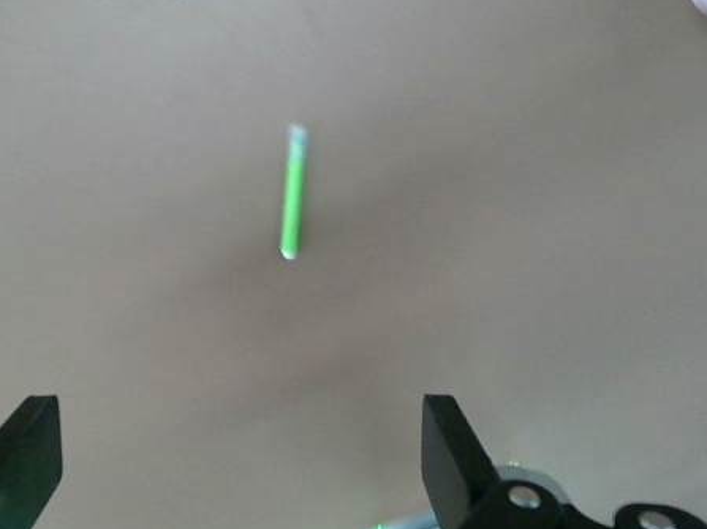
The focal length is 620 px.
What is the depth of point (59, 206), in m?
0.611
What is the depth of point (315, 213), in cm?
61.1
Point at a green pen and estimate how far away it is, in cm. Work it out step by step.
Pixel: (291, 190)
Edges: (288, 259), (299, 126)
Size in the image = sqrt((299 - 288)^2 + (259 - 126)^2) = 133 px
Actual size: about 13.5 cm
Depth = focal length * actual size / size in the image = 620 * 13.5 / 133 = 62.9 cm
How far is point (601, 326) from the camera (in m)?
0.638
